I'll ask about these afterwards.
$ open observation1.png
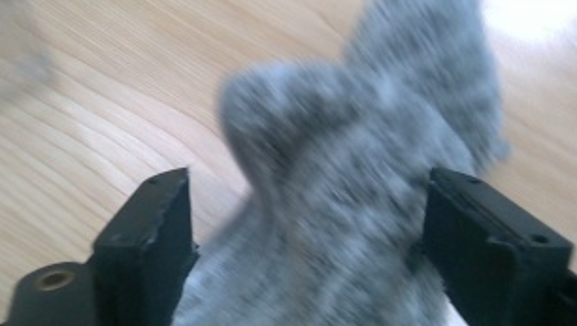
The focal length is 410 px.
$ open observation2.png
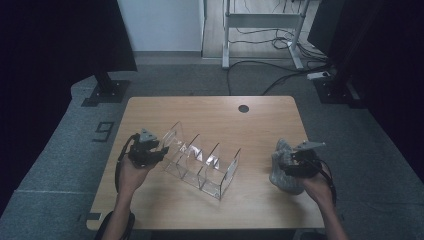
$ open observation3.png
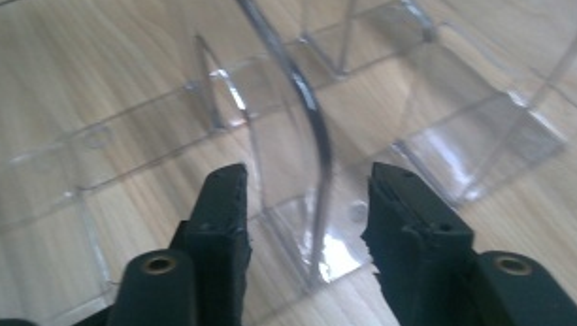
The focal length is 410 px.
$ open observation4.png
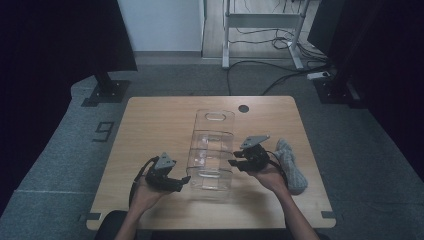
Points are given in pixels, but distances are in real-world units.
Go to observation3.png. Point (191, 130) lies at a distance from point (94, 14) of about 13.1 centimeters.
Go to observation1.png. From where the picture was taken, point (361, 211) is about 10.4 centimeters away.
